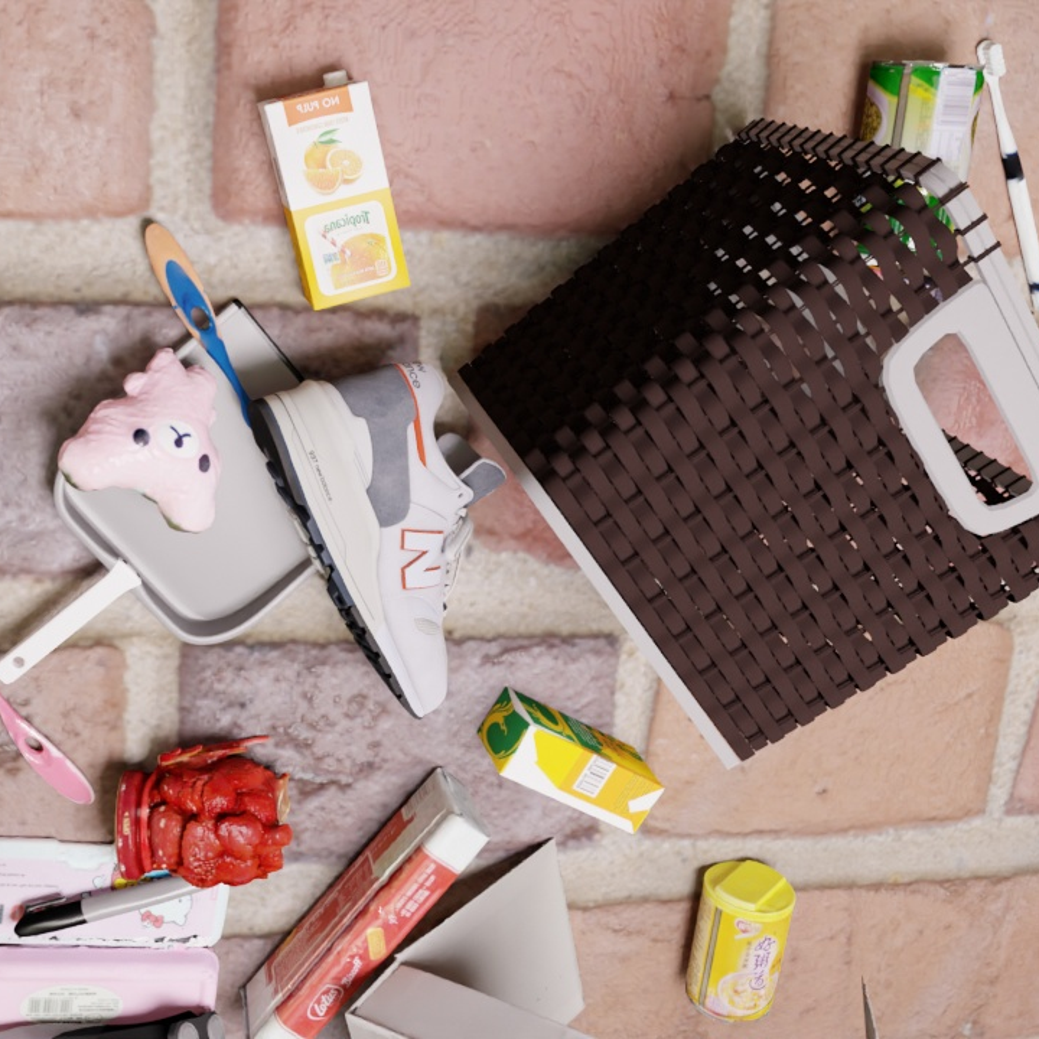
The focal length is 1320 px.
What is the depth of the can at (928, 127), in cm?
81.9
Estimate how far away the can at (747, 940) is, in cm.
100.0
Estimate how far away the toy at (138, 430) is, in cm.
75.8
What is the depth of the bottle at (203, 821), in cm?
85.6
